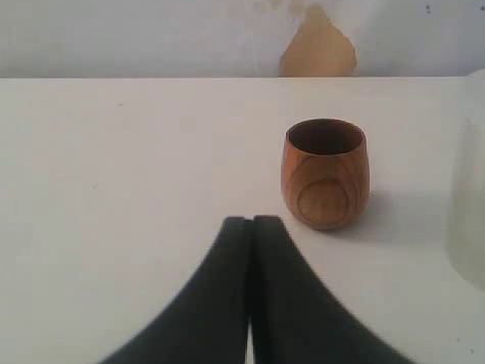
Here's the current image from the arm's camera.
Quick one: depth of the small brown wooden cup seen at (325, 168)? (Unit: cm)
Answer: 39.6 centimeters
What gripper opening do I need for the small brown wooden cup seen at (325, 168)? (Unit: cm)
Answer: 7.2 centimeters
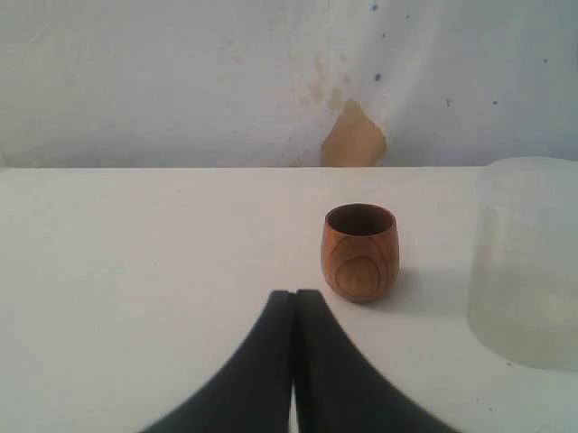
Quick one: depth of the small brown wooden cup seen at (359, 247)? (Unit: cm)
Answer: 39.5 centimeters
